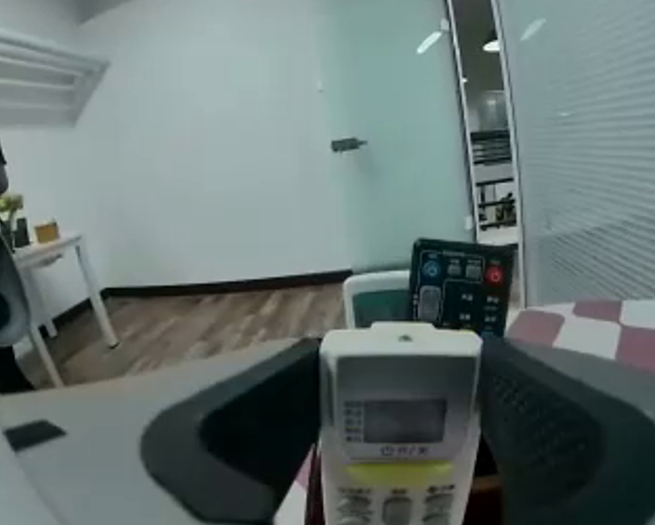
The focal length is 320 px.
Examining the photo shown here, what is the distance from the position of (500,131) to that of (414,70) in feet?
2.94

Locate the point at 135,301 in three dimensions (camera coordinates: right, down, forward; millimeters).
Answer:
(-1733, 397, 2845)

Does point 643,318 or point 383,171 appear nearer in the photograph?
point 643,318

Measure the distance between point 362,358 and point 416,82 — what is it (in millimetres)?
2182

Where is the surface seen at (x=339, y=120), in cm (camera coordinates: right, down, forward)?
(5.3, -94.4, 200.8)

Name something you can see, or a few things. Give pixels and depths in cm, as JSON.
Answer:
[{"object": "black remote", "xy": [462, 284], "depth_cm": 13.3}]

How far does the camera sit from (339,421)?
9.7cm

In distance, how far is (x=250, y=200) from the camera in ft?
7.66

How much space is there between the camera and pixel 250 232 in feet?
7.95

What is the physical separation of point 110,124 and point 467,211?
2.98 m

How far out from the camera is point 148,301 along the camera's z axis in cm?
280.0

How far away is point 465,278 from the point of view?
0.13 meters

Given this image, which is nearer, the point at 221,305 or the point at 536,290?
the point at 536,290

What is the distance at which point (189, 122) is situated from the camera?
223.4 cm

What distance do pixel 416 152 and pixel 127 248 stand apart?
101.40 inches

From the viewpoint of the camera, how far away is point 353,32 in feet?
5.86

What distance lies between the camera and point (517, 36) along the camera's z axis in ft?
2.57

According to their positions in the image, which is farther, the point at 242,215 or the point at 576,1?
the point at 242,215
